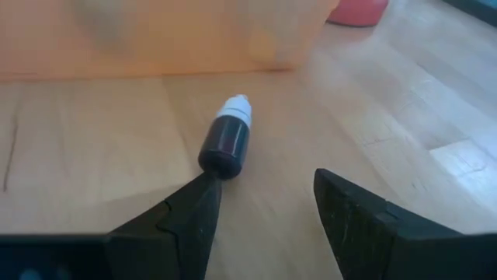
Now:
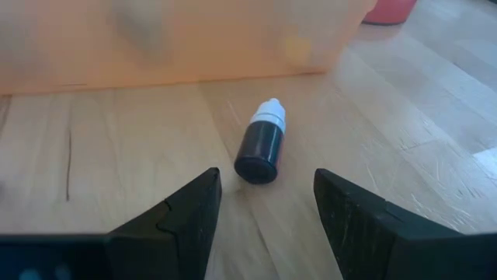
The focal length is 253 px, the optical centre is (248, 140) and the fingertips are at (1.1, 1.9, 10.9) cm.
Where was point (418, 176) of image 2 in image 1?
[375, 170]
